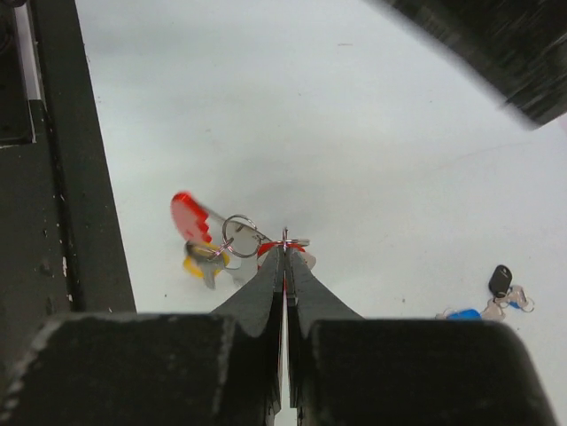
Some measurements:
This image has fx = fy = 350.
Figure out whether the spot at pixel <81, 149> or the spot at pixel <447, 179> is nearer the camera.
The spot at pixel <81, 149>
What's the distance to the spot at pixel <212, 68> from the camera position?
14.7 inches
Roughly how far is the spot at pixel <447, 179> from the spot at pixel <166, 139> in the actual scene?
13.4 inches
